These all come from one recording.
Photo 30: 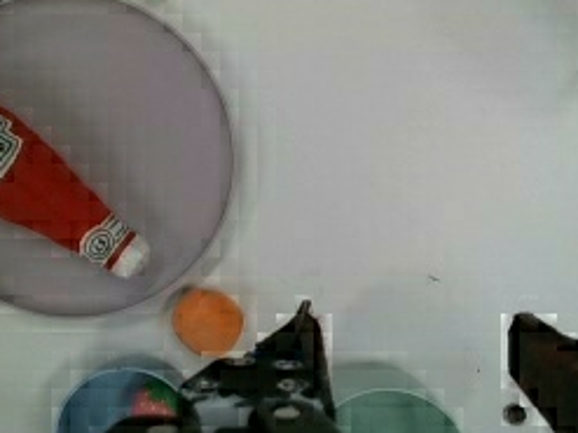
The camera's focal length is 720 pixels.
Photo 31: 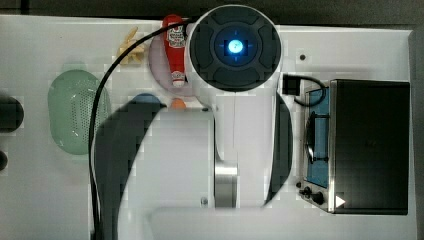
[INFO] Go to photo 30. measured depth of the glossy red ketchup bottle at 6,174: 50.2 centimeters
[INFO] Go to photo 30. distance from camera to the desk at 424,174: 57.9 centimeters
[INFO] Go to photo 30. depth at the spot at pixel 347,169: 57.4 centimeters
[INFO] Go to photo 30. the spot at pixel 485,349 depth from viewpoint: 57.9 centimeters
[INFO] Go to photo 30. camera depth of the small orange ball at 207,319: 55.3 centimeters
